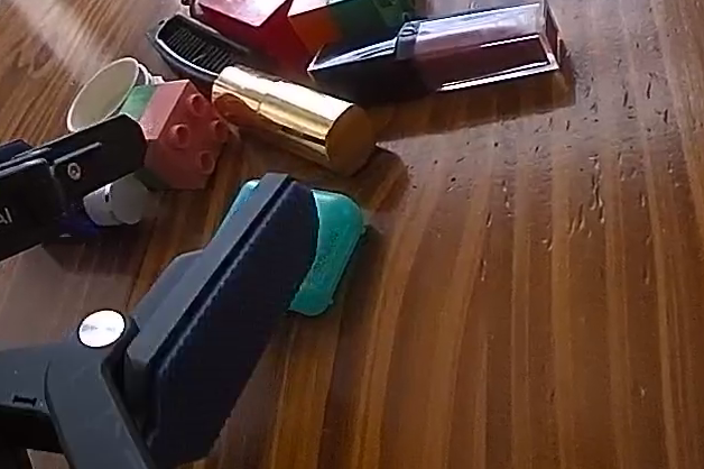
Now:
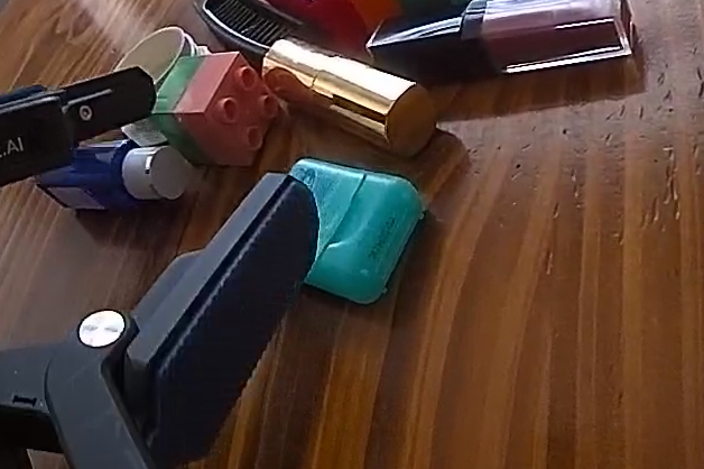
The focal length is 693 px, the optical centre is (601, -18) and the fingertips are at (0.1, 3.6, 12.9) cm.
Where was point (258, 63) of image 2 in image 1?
[207, 90]
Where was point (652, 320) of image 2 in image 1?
[581, 321]
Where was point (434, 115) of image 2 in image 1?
[373, 134]
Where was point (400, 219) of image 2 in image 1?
[343, 233]
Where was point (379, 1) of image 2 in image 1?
[319, 26]
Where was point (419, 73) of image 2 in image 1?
[357, 94]
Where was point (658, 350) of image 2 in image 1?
[587, 349]
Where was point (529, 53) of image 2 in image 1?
[462, 71]
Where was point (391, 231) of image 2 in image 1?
[335, 245]
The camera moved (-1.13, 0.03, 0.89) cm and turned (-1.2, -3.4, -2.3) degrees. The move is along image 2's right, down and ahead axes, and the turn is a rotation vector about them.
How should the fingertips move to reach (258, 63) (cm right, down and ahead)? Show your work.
In image 1: (207, 90)
Lens distortion: too large to triangulate
Estimated depth: about 26.4 cm
Right of the camera: about -14.4 cm
Down from the camera: about 3.4 cm
From the fingertips = (right, down, depth) - fingertips = (-14.4, 3.4, 26.4) - (0.1, 3.6, 12.9) = (-14.5, -0.2, 13.5) cm
If I closed now, would that point be between the fingertips? no
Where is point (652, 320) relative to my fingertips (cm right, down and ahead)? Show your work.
In image 1: (581, 321)
Lens distortion: too large to triangulate
Estimated depth: about 15.2 cm
Right of the camera: about 1.2 cm
Down from the camera: about 8.1 cm
From the fingertips = (right, down, depth) - fingertips = (1.2, 8.1, 15.2) - (0.1, 3.6, 12.9) = (1.1, 4.5, 2.3) cm
If I closed now, would that point be between the fingertips? no
